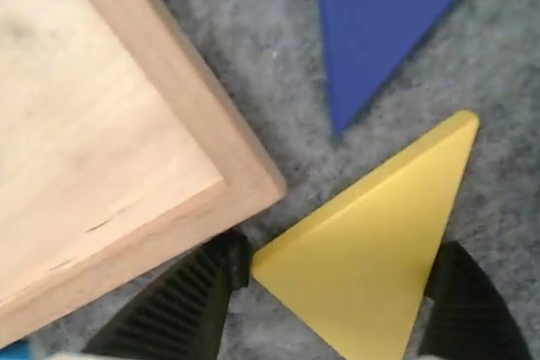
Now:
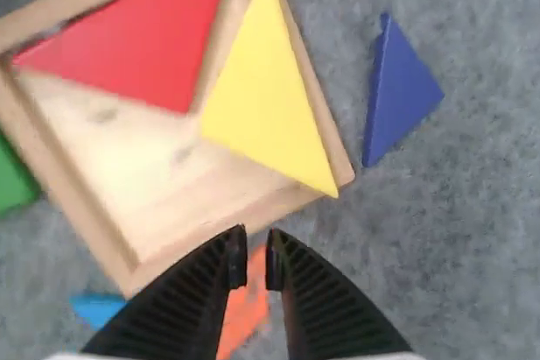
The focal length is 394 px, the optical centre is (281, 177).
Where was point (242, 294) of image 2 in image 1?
hidden
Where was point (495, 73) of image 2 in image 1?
out of view
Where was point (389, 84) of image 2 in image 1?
out of view
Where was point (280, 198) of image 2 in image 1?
[184, 206]
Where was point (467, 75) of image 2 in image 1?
out of view
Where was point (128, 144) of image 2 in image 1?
out of view
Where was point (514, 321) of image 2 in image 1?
out of view
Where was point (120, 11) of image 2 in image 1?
out of view
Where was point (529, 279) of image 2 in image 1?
out of view
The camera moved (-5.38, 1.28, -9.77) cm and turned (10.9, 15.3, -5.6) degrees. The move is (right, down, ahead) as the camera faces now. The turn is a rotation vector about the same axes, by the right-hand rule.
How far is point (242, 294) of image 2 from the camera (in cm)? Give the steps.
In image 1: hidden, so can't triangulate
Depth ≈ 19.3 cm
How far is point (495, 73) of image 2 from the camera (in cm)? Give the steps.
In image 1: out of view, so can't triangulate
Depth ≈ 19.4 cm
